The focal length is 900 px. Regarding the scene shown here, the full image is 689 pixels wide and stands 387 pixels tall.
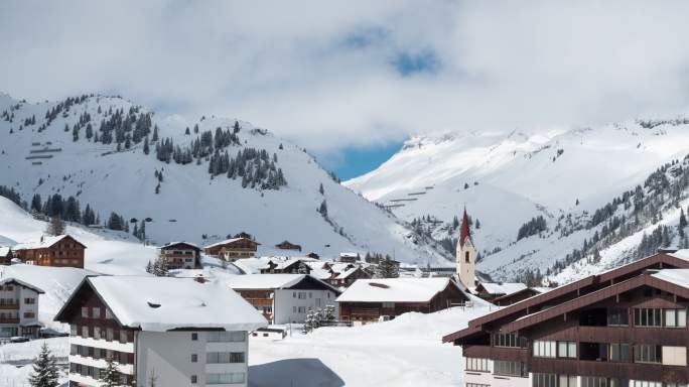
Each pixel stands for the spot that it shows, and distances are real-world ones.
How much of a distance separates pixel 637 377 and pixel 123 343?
40770 millimetres

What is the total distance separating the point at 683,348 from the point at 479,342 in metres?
13.1

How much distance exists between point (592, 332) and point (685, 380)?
5.18 metres

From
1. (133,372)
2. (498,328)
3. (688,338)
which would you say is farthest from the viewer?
(133,372)

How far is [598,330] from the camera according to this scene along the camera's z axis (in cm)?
4703

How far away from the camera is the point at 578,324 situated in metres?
47.9

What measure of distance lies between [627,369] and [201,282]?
142ft

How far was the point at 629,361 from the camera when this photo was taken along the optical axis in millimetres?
46000

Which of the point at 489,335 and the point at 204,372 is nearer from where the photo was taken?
the point at 489,335

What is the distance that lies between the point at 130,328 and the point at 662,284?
134 ft

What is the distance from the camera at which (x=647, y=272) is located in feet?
151

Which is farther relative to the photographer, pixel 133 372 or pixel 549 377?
pixel 133 372

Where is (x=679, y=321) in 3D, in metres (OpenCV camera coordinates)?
(16.65, 6.38, 44.56)

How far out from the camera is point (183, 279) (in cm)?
7862

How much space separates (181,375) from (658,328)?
37.9 m

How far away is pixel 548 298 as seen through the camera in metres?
50.6

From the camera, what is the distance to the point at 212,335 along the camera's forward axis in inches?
2805

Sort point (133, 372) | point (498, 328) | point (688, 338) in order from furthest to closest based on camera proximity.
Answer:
point (133, 372)
point (498, 328)
point (688, 338)

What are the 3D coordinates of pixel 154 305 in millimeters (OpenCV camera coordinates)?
(-15092, 8927, 71250)

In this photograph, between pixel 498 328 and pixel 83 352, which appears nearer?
pixel 498 328

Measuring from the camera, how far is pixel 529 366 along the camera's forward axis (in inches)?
1948

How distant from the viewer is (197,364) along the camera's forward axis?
70.0 metres

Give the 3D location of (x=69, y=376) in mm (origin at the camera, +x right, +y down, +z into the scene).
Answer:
(-24376, 16176, 79312)
